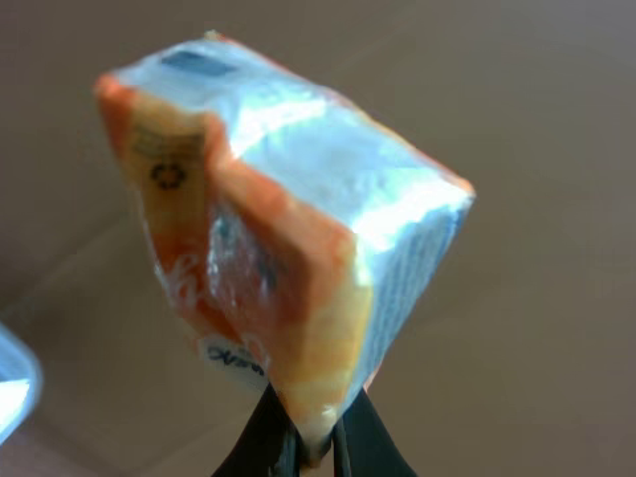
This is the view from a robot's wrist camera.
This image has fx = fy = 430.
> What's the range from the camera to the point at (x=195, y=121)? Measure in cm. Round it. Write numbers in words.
Seven centimetres.
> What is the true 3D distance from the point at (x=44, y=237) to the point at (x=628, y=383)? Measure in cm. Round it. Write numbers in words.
Thirty-seven centimetres.
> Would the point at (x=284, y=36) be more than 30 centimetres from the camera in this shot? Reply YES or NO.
NO.
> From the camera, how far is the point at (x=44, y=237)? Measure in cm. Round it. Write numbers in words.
Twenty-four centimetres.
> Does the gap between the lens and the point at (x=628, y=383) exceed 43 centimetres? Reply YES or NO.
NO.
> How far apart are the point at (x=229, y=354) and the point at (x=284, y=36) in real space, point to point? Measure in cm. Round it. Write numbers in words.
Fifteen centimetres.
